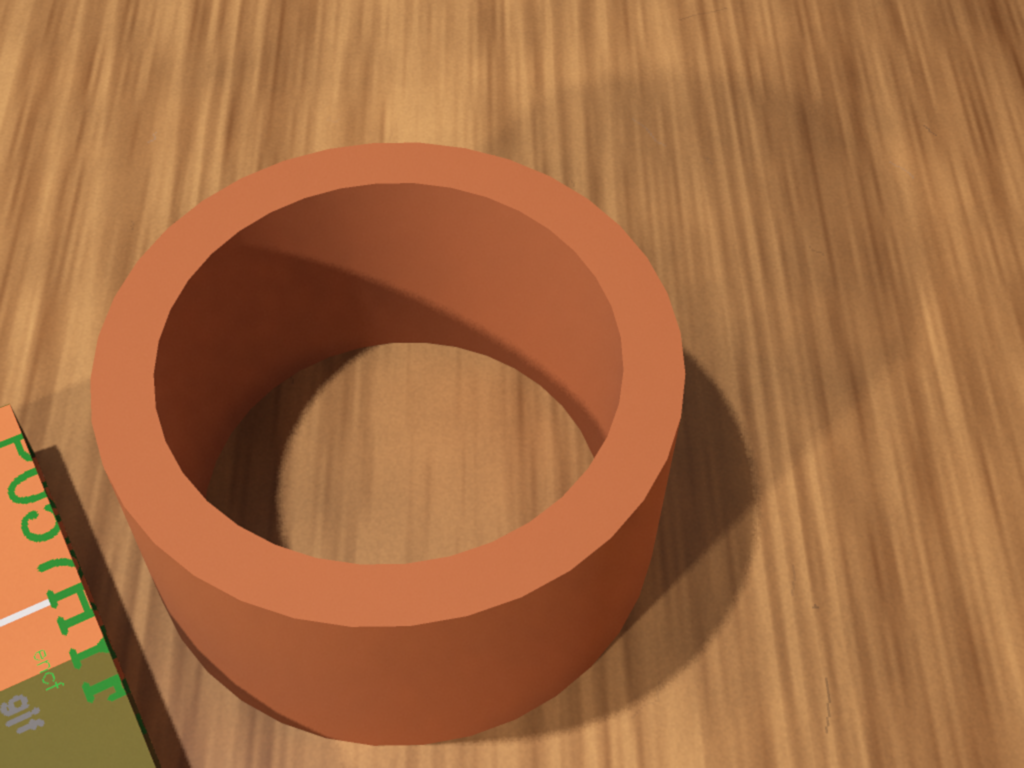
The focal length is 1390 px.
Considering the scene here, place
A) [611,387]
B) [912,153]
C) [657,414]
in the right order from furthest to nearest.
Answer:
1. [912,153]
2. [611,387]
3. [657,414]

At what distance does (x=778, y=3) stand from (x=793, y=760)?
0.195 m

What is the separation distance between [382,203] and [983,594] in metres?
0.132

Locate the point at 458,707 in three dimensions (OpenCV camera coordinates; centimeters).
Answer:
(-0.9, 5.3, 22.9)

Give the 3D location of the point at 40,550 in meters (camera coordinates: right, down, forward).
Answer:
(-0.081, 0.029, 0.239)

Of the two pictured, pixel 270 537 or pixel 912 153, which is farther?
pixel 912 153

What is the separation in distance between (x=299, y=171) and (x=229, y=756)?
103 millimetres

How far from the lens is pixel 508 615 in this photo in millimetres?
206

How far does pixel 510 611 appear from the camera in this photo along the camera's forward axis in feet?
0.673

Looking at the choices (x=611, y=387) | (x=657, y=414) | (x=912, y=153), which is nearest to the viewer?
(x=657, y=414)

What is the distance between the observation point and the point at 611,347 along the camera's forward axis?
0.239 m

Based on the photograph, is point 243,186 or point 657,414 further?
point 243,186

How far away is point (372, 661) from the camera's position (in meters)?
0.210

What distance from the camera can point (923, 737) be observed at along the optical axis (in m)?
0.241

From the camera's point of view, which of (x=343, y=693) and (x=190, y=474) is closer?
(x=343, y=693)

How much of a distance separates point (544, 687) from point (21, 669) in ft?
0.283

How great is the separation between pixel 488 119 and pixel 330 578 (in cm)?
15.2

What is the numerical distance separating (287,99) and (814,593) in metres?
0.167

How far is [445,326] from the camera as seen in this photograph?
28.2 cm

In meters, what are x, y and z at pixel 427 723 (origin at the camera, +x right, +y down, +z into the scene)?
(-0.014, 0.056, 0.232)

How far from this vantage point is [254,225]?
243 millimetres

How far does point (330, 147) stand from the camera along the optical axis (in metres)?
0.319

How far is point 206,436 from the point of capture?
0.262m
